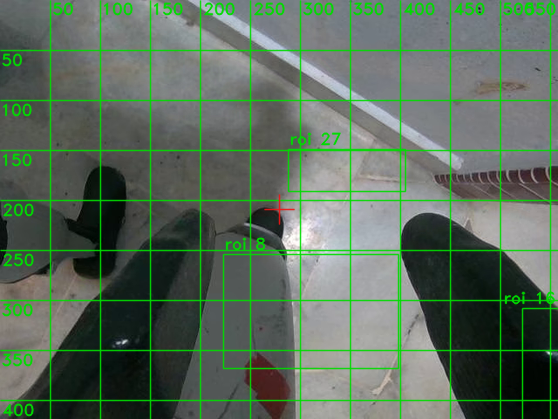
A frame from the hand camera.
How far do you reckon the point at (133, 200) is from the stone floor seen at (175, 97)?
Roughly 0.195 metres
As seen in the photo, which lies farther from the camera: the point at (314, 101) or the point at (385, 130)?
The point at (314, 101)
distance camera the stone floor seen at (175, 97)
Roughly 0.610 metres
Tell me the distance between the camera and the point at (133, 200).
Roughly 0.619 metres
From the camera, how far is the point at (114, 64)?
Roughly 0.606 metres
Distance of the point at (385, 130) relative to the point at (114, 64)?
Roughly 0.471 metres
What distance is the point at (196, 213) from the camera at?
Roughly 0.096 metres
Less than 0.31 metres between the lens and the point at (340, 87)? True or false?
False
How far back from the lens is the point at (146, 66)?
Roughly 0.606 metres
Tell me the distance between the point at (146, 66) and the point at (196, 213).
Roughly 0.600 metres
